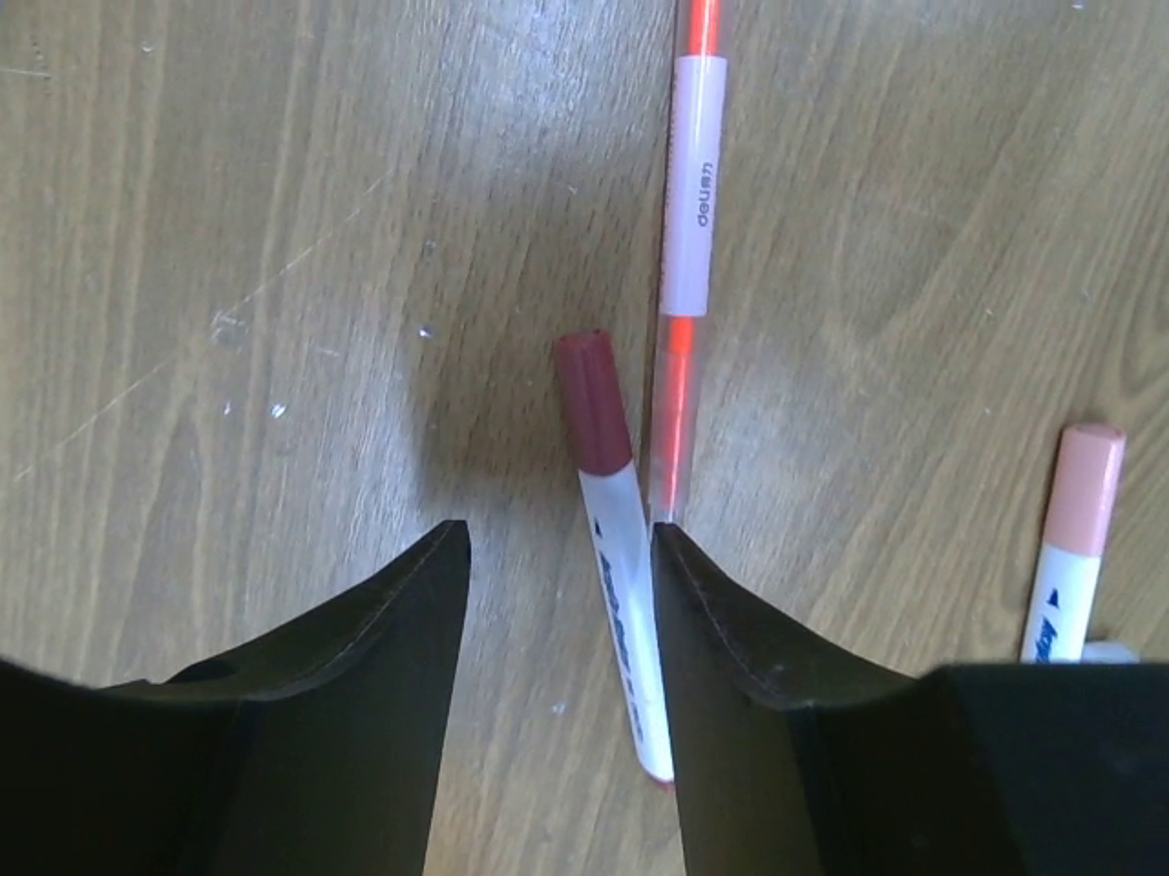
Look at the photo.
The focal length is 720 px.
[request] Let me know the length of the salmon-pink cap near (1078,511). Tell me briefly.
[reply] 0.03 m.
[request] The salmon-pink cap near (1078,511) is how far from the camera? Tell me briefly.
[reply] Close to 0.17 m.
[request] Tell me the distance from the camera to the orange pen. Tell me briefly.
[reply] I'd estimate 0.13 m.
